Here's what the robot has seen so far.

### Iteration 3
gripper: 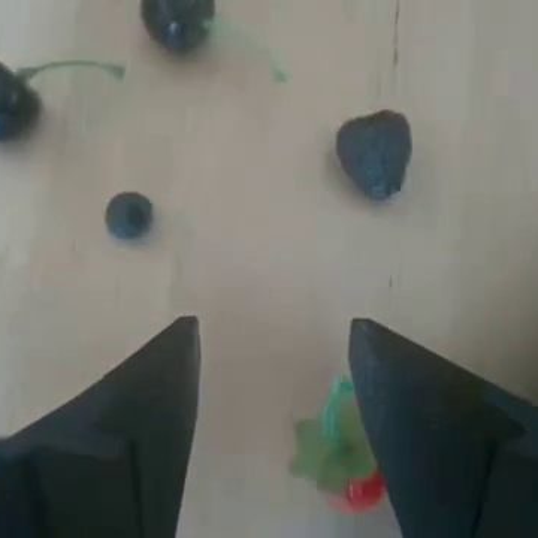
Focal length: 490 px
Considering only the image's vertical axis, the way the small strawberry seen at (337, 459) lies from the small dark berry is down.
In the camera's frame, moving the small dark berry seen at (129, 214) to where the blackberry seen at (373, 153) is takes 7.7 cm right, 1.8 cm up and 0.6 cm back.
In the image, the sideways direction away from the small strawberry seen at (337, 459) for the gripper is left.

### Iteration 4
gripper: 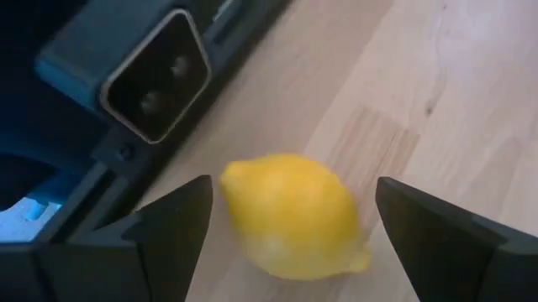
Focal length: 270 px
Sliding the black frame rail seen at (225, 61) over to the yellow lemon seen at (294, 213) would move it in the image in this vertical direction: down.
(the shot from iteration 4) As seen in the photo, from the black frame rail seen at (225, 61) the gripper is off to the right.
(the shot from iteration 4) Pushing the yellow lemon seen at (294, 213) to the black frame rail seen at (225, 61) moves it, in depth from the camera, farther
